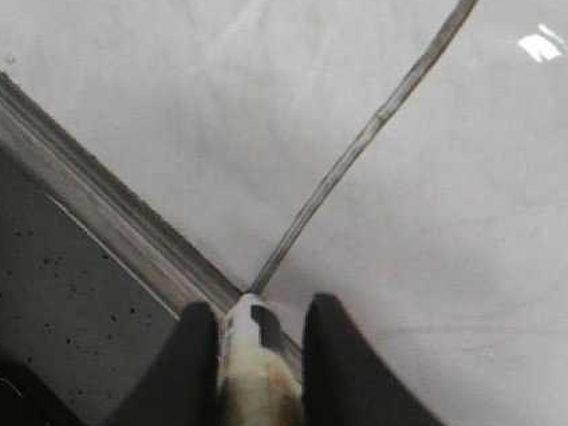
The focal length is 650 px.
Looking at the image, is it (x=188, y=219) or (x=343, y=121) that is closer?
(x=343, y=121)

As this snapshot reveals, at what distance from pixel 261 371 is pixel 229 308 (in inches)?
3.88

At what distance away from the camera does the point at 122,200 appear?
20.6 cm

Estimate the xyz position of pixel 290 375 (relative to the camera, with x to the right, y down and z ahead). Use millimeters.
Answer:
(1, 25, 104)

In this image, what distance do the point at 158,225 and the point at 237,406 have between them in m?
0.11

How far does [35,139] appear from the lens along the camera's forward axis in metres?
0.21

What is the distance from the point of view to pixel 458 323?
17.3 cm

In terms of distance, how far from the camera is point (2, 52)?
0.21 meters

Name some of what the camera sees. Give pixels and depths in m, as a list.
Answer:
- marker (256,397): 0.097 m

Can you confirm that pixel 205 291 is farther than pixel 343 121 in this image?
Yes

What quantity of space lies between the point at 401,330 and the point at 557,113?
69 millimetres

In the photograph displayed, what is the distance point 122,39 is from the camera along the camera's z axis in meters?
0.19

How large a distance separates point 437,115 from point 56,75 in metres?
0.12

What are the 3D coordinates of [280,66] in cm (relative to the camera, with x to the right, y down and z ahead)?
(-0.1, -3.9, 17.1)

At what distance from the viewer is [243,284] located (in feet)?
0.65

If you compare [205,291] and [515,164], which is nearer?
[515,164]

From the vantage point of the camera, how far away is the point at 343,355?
3.64 inches

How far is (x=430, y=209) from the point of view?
0.547ft
